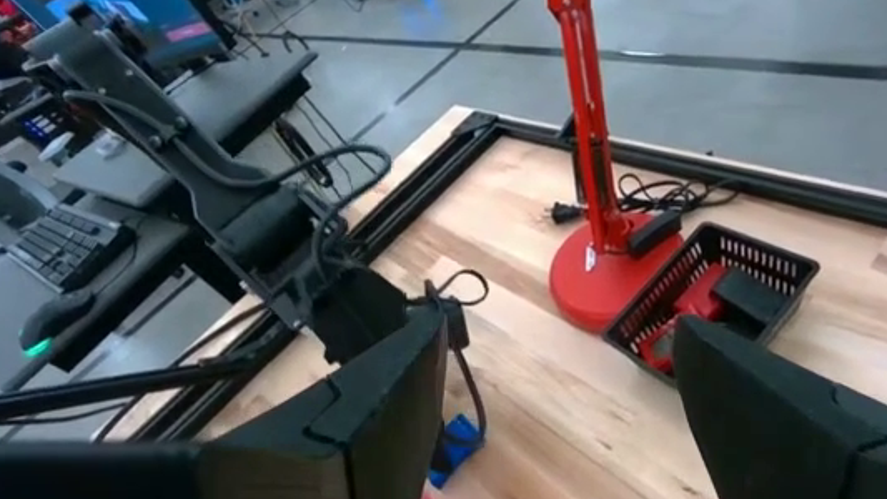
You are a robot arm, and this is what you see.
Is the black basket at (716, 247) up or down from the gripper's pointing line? Move the gripper down.
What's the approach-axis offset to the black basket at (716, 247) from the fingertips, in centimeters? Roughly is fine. About 39 cm along the axis.
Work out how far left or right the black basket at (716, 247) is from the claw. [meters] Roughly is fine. Maybe 0.18 m to the right.
